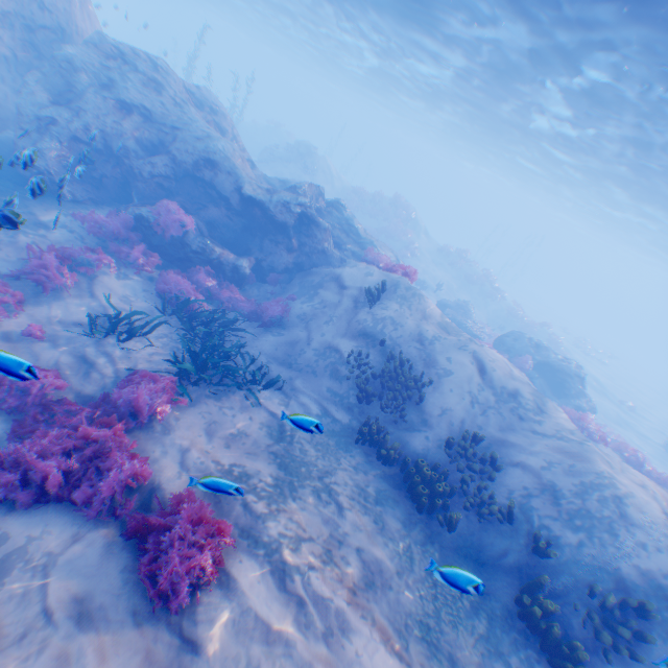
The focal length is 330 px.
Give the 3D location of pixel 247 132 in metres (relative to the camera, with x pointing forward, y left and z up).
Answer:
(40.34, 10.40, 24.40)

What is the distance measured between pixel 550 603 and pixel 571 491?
2.67 m

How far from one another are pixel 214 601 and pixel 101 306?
7850mm

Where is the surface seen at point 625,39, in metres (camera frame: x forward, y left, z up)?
(10.47, -9.14, 9.24)

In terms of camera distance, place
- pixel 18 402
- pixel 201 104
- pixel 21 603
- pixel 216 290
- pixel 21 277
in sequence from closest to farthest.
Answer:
pixel 21 603 → pixel 18 402 → pixel 21 277 → pixel 216 290 → pixel 201 104

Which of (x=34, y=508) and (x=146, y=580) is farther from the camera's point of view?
(x=34, y=508)

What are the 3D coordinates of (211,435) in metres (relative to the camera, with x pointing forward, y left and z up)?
(7.33, 2.69, -2.23)

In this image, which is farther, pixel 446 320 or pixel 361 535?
pixel 446 320

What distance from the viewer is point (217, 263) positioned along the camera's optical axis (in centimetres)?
1186

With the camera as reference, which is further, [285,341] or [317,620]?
[285,341]

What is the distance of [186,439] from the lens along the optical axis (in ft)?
22.8

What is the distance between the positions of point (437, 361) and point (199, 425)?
23.5 ft

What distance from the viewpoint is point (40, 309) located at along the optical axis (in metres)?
8.02

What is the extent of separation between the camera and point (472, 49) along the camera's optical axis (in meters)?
16.7

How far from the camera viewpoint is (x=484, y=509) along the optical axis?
7359 mm

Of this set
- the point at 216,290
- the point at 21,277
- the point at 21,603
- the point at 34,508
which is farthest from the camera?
the point at 216,290

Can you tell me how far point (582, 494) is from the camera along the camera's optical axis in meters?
7.36

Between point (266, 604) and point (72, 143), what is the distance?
14.7 metres

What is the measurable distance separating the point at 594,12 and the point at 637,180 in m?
16.3

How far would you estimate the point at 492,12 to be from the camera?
42.3ft

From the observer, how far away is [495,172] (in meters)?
51.0

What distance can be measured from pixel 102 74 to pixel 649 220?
1573 inches

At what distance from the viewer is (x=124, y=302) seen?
947 cm
